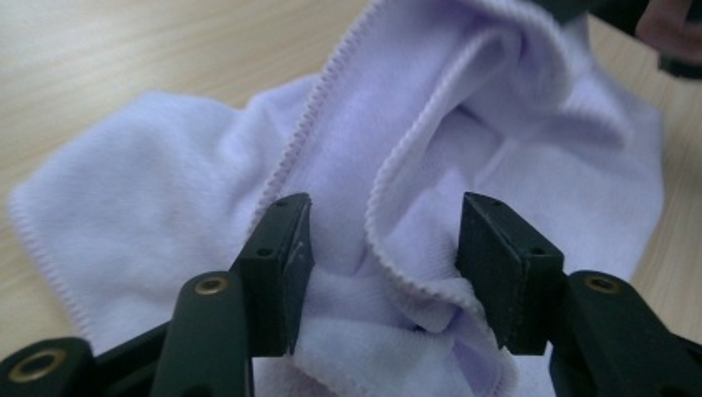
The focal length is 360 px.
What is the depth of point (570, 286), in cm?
6.4
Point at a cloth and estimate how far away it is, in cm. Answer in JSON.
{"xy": [161, 166], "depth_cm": 12.6}
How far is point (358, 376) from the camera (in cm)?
9.2
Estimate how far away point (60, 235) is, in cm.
11.7
